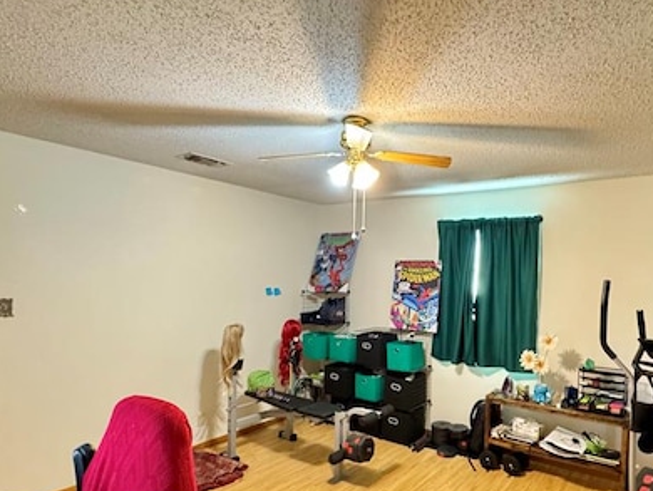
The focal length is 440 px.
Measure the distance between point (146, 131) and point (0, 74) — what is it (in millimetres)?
764

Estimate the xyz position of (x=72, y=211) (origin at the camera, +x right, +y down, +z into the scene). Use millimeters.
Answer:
(-1753, -196, 3509)

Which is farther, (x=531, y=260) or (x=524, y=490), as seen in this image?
(x=531, y=260)

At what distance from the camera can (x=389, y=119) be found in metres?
2.41

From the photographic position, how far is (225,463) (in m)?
3.60

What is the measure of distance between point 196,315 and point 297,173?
5.23 ft

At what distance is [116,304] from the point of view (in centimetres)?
367

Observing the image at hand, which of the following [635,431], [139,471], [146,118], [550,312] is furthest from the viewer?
[550,312]

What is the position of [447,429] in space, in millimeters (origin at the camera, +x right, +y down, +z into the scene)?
(1131, 1714, 3733)

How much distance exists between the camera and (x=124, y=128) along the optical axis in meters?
2.95

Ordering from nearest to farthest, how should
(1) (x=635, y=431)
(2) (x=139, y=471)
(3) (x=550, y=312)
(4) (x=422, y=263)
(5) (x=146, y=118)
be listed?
(2) (x=139, y=471)
(1) (x=635, y=431)
(5) (x=146, y=118)
(3) (x=550, y=312)
(4) (x=422, y=263)

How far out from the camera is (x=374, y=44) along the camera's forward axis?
1686 millimetres

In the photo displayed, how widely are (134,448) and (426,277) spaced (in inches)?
132

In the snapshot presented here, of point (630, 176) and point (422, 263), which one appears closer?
point (630, 176)

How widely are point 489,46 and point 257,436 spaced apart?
157 inches

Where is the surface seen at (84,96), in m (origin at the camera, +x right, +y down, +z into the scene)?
(-1.14, -0.70, 2.47)

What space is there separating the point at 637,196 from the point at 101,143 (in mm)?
3927

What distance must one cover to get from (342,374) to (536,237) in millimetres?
2303

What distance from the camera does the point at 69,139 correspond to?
3.32 metres

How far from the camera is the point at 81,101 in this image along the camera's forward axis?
2547 millimetres

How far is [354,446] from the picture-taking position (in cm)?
323

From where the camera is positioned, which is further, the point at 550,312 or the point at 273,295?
the point at 273,295

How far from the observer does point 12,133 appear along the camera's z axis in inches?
128
